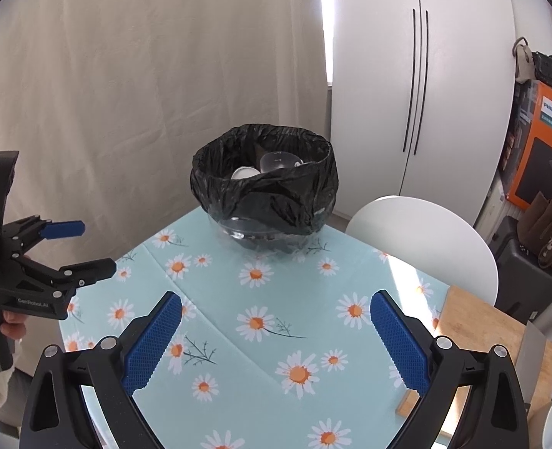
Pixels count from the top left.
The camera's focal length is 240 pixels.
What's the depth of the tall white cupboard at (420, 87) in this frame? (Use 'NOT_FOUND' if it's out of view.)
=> 85 centimetres.
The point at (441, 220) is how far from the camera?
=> 42 centimetres.
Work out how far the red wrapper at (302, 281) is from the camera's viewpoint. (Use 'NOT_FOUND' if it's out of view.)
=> NOT_FOUND
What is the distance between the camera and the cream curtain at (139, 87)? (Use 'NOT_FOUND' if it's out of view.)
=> 50 centimetres.
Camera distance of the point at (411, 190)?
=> 119 centimetres.
